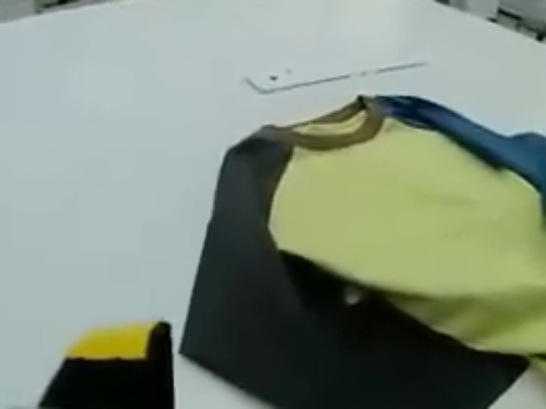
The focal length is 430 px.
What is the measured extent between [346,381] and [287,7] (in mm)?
815

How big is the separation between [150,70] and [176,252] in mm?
349

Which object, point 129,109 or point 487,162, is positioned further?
point 129,109

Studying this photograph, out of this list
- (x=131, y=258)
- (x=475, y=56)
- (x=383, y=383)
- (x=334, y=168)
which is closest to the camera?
(x=383, y=383)

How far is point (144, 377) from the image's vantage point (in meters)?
0.093

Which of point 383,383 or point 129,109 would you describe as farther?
point 129,109

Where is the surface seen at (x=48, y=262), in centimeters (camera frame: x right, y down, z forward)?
(-16.7, 4.6, 28.2)

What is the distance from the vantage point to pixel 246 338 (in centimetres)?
23.8

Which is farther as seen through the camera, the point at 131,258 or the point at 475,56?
the point at 475,56

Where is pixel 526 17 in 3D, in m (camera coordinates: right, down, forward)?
(2.725, -2.063, 3.821)

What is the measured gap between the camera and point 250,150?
1.253 ft

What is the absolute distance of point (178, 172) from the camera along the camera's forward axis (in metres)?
0.371

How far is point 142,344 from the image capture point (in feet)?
0.348

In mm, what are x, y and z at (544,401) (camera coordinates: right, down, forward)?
(142, 119, 190)

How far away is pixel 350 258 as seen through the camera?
27.6 centimetres

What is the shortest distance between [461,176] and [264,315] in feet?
0.741

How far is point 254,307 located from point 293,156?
169 millimetres

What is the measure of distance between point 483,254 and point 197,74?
41.9cm

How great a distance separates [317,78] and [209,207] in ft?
0.918

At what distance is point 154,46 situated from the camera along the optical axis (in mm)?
631

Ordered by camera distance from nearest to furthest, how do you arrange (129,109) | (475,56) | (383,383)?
(383,383)
(129,109)
(475,56)

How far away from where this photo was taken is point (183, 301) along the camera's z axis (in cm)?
26.3

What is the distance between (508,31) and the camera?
841 mm
